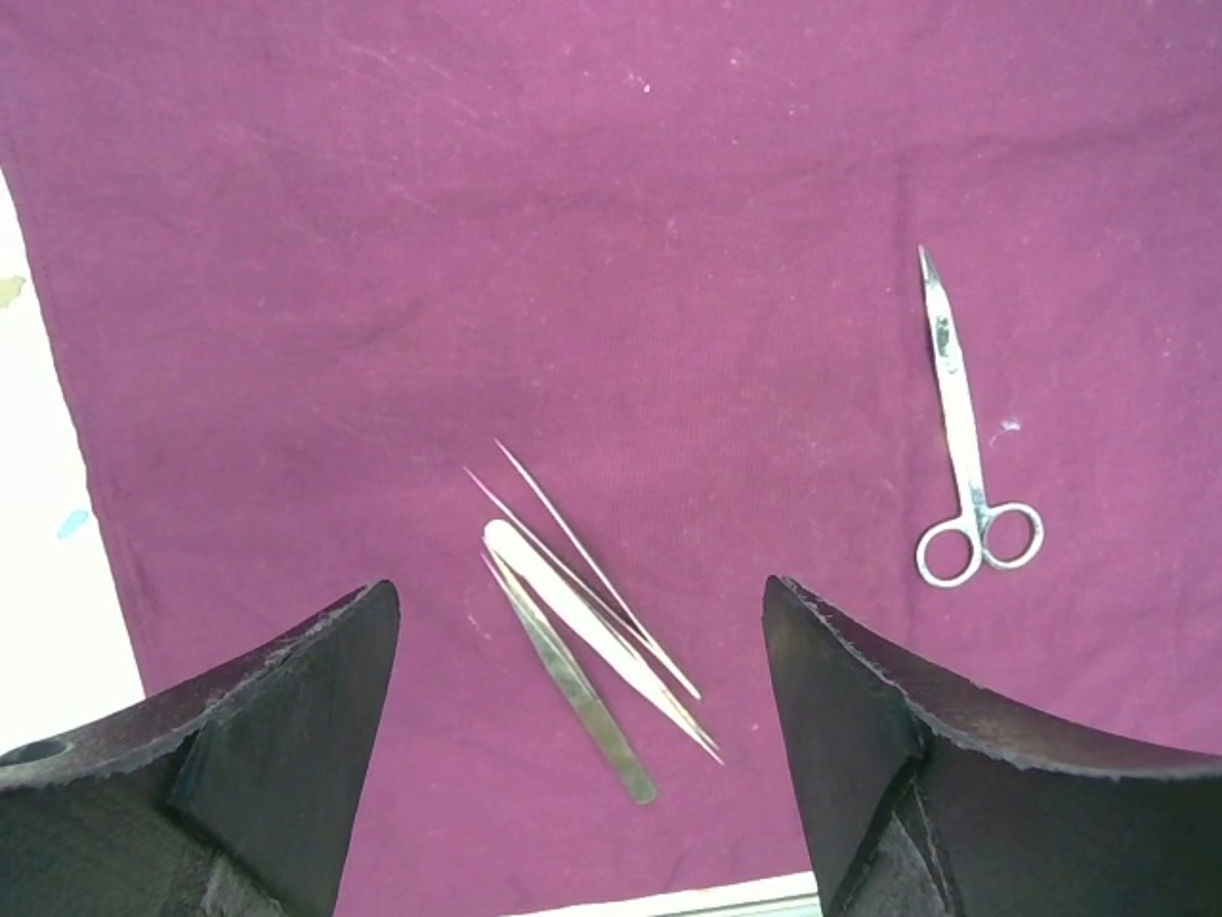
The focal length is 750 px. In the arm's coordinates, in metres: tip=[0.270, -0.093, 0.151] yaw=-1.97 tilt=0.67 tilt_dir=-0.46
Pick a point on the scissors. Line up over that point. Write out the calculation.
Scissors: pixel (965, 430)
Going straight down, the gripper lands at: (576, 468)
Error right in the image ≈ 0.152 m
Error up in the image ≈ 0.014 m
Image right, in the arm's axes = (cos(yaw), sin(yaw)) = (cos(-1.97), sin(-1.97)) = (-0.389, -0.921)
Image up, in the arm's axes = (-sin(yaw), cos(yaw)) = (0.921, -0.389)
Move = error right * image right + error up * image up = 0.152 * (-0.389, -0.921) + 0.014 * (0.921, -0.389) = (-0.046, -0.145) m
Goal = tip + move = (0.270, -0.093) + (-0.046, -0.145) = (0.224, -0.238) m
Distance to move = sqrt((-0.046)^2 + (-0.145)^2) = 0.152 m
Lined up before moving (within 0.02 m)? 0.152 >= 0.02, so no
